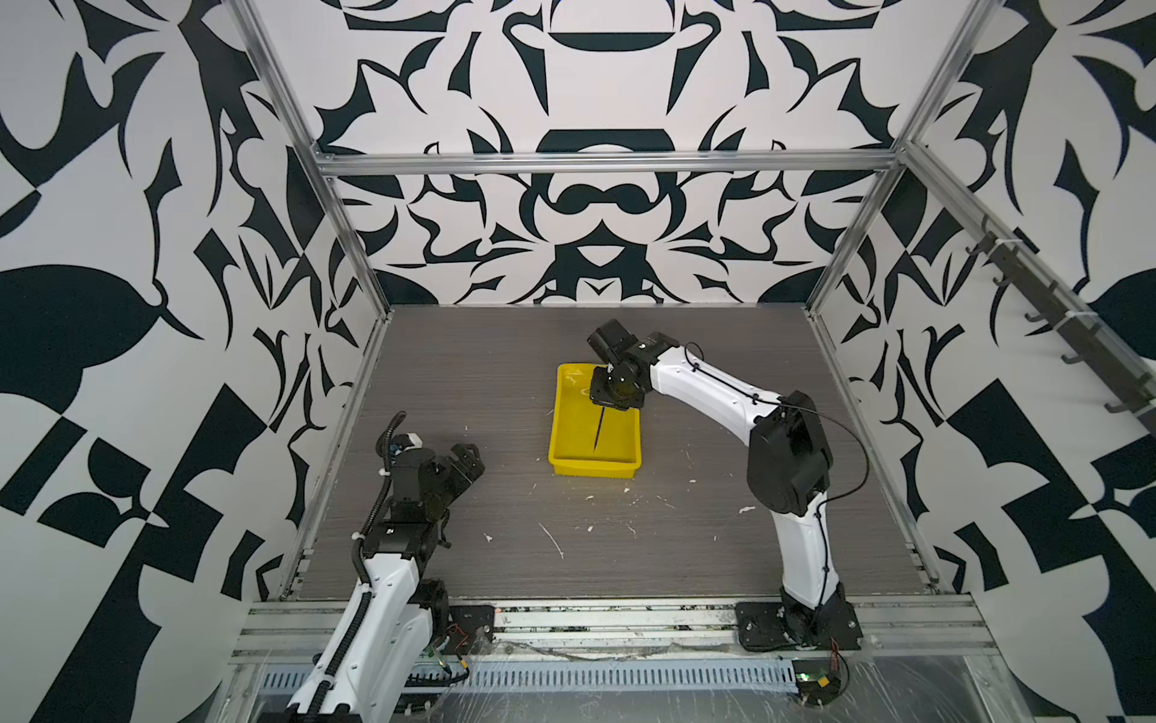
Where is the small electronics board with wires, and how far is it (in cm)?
(818, 679), 71.6 cm
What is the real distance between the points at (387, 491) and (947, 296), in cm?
100.8
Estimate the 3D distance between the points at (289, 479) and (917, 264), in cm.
132.4
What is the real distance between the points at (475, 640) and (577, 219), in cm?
87.3
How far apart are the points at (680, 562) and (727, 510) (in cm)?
14.0
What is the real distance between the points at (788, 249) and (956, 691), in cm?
89.8
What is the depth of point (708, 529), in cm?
86.1
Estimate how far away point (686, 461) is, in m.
0.951
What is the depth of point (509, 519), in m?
0.879
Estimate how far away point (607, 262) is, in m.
1.182
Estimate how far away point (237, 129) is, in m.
0.759
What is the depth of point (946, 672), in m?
0.712
